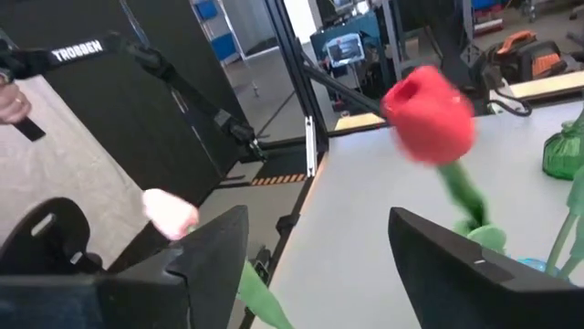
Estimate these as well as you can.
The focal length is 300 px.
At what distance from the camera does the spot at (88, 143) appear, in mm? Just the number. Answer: 1785
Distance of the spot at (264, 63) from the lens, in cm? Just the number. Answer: 492.9
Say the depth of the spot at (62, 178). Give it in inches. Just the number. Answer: 64.2
